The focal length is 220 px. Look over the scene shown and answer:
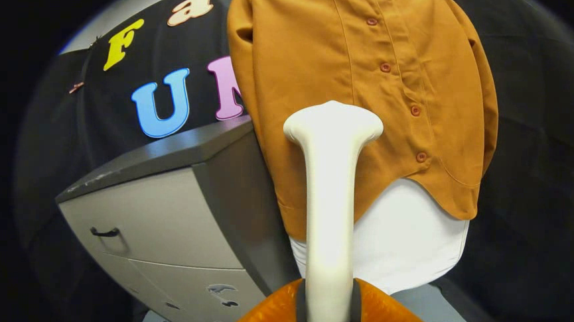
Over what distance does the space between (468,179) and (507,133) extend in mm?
465

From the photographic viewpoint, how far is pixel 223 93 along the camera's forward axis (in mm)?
823

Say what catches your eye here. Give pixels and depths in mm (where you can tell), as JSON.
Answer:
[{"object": "shirt", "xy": [359, 89], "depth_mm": 285}, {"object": "steamer", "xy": [331, 209]}]

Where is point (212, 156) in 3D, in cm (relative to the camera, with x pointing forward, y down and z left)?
(19.5, -0.7, 7.0)

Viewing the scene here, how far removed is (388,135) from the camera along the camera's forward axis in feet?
0.951

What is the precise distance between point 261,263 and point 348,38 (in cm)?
38.7

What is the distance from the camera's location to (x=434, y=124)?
10.92 inches

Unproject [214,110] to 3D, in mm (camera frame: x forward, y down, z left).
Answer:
(840, -242, 301)

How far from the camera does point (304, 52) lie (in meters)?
0.280

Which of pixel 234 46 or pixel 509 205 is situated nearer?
pixel 234 46

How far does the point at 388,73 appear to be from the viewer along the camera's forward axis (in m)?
0.269

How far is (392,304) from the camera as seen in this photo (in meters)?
0.078

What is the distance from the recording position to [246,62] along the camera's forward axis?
0.954 ft

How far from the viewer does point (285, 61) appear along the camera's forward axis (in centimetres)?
28.5

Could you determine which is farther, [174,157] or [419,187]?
[419,187]

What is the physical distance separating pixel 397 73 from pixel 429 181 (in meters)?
0.200

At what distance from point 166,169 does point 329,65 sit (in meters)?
0.255

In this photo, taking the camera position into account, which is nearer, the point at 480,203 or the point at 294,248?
the point at 294,248
